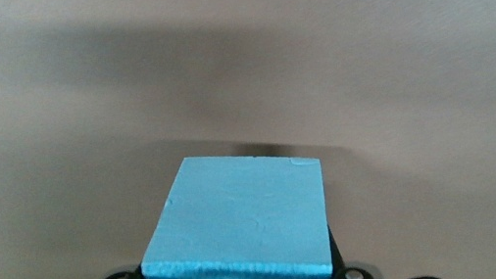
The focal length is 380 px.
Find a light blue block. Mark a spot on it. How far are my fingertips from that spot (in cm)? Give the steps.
Where the fingertips would meet: at (247, 240), depth: about 16.4 cm
Light blue block: at (236, 262), depth: about 11.0 cm
Forward = object depth - fingertip depth = 11.0 - 16.4 = -5.4 cm
Right of the fingertips: about 0.0 cm
Down from the fingertips: about -1.3 cm
Distance = sqrt(forward^2 + right^2 + down^2) = sqrt((-5.4)^2 + 0.0^2 + (-1.3)^2) = 5.6 cm
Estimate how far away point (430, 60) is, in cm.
18.0
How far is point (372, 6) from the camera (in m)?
0.18
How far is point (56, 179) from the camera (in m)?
0.22
